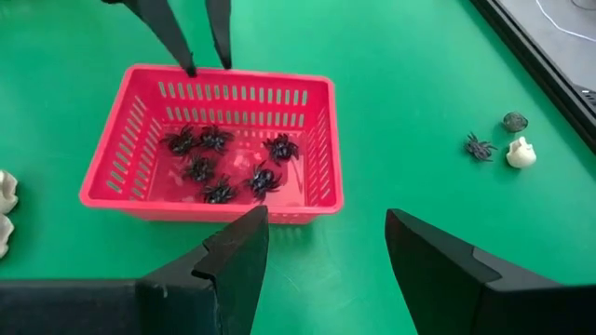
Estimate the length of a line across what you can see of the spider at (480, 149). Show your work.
Actual size: about 2.6 cm
Edges: (466, 142), (491, 155)
Size in the image = sqrt((491 - 466)^2 + (155 - 142)^2) = 28 px
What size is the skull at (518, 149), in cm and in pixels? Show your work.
Actual size: about 2.7 cm
Edges: (515, 140), (524, 167)
Size in the image = sqrt((524 - 515)^2 + (167 - 140)^2) = 28 px
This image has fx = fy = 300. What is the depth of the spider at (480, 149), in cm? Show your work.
Distance from the camera = focal length * actual size / size in the image = 300 * 2.6 / 28 = 27.9 cm
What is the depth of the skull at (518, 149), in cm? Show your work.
Distance from the camera = focal length * actual size / size in the image = 300 * 2.7 / 28 = 28.9 cm
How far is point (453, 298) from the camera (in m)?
0.066
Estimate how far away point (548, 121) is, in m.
0.330
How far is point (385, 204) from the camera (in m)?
0.256
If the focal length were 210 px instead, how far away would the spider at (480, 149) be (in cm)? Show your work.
Distance from the camera = focal length * actual size / size in the image = 210 * 2.6 / 28 = 19.5 cm
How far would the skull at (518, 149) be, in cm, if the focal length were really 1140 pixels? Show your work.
Distance from the camera = focal length * actual size / size in the image = 1140 * 2.7 / 28 = 109.9 cm
